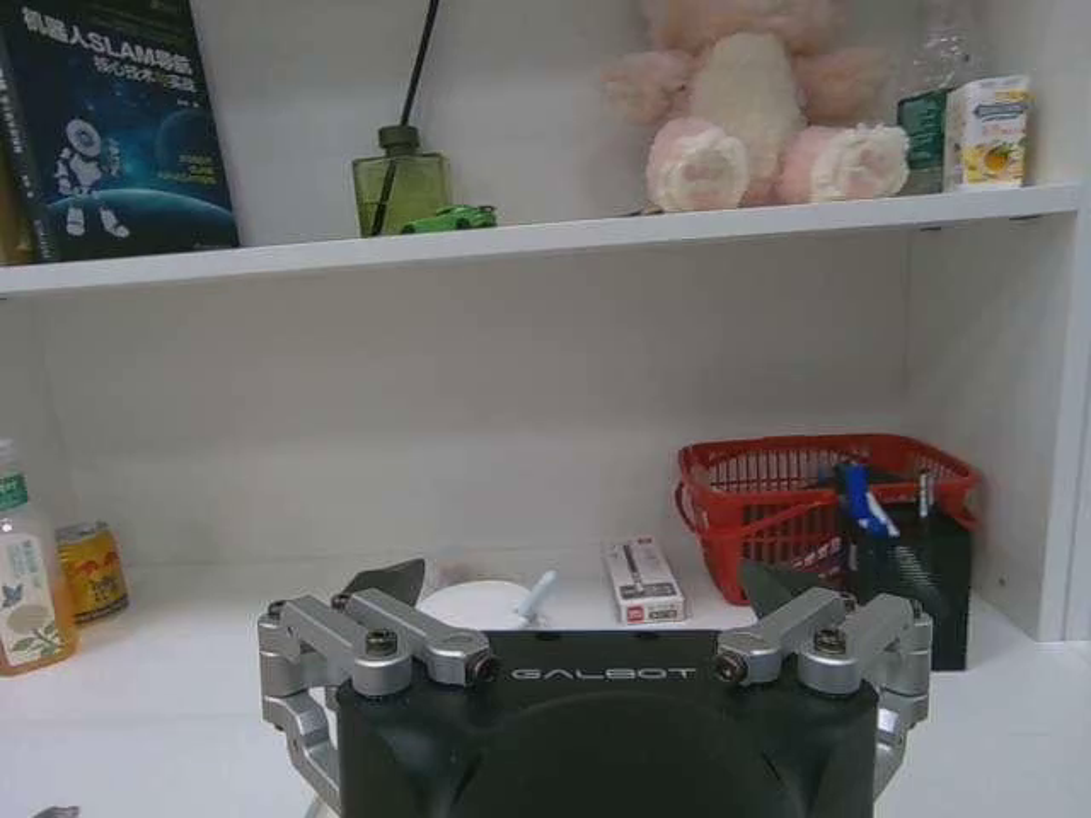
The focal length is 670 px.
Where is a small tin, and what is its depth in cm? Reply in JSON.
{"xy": [94, 571], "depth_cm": 66.1}
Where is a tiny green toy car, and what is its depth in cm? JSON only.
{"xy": [447, 215], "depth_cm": 52.7}
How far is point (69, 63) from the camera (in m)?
0.559
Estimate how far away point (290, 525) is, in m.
0.789
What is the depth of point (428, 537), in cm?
78.2
